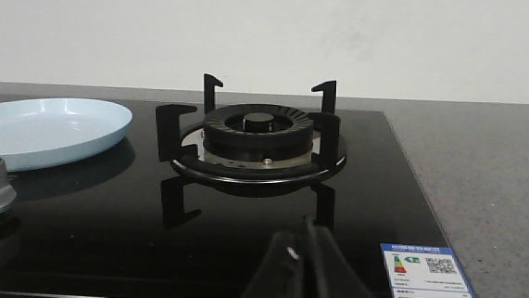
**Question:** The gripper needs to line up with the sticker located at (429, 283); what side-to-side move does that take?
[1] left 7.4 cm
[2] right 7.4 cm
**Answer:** 2

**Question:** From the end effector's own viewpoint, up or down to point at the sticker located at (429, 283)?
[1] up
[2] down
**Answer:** 2

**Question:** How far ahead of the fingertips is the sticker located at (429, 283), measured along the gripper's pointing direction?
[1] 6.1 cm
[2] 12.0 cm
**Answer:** 2

